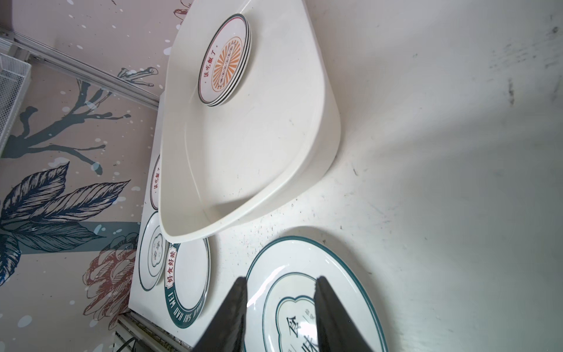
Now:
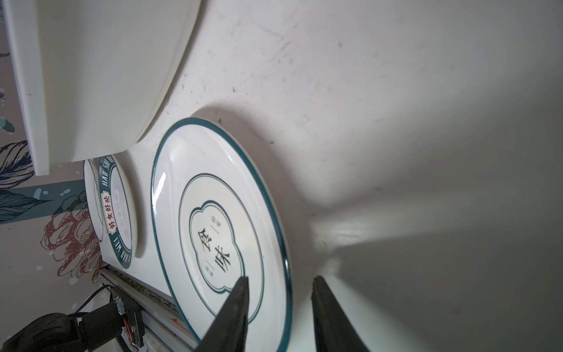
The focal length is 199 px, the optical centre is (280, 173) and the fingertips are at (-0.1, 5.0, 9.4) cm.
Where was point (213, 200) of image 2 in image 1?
[309, 296]
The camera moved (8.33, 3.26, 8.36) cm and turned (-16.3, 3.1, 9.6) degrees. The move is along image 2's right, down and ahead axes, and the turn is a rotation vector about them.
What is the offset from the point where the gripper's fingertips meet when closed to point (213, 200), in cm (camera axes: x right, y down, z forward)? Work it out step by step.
In image 1: (309, 296)
Lens distortion: small
Without the rotation = (309, 296) rotated by (16.3, -3.1, -9.6) degrees = (309, 223)
Parallax in x = 309 - 213 = 96 px
Pixels from centre = 309 - 280 = 29 px
Depth = (focal length * move right - pixels from centre * move ahead) / parallax = (199 * 8.33 - 29 * 8.36) / 96 = (1657.67 - 242.44) / 96 = 1415.23 / 96 = 14.7 cm
Right of the camera = (x - centre x) * depth / focal length = (213 - 280) * 14.7 / 199 = -4.9 cm
Down from the camera = (y - centre y) * depth / focal length = (200 - 173) * 14.7 / 199 = 2.0 cm
Offset = (right, down, depth) - fingertips = (-4.9, 2.0, 14.7) - (-0.1, 5.0, 9.4) = (-4.8, -3.0, 5.3) cm
Between the fingers? no
